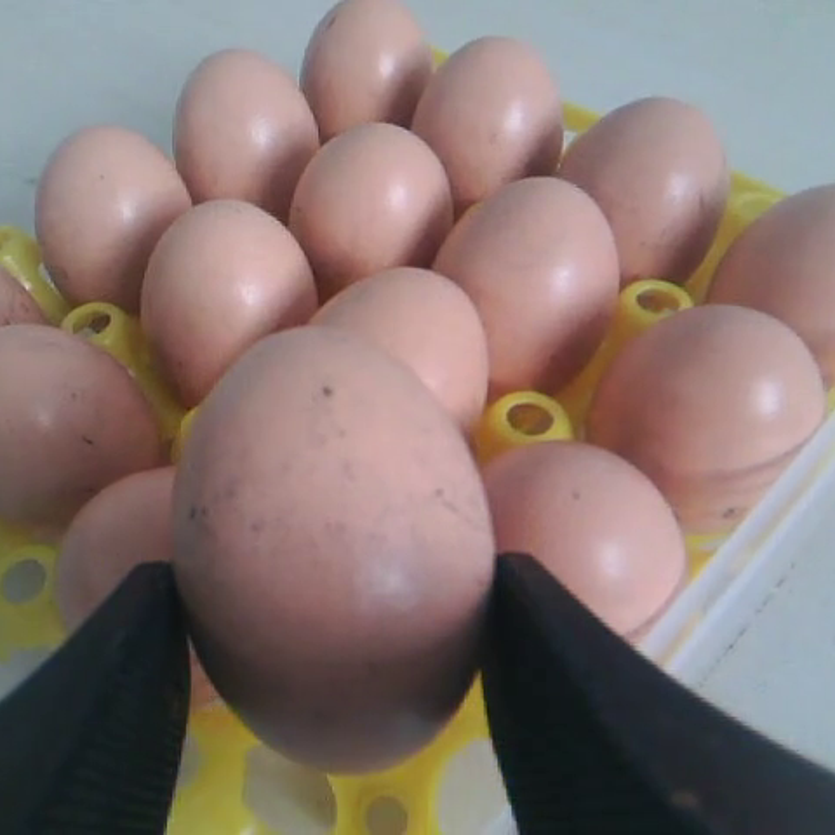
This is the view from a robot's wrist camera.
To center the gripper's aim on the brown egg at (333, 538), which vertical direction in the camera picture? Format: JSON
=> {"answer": "up"}
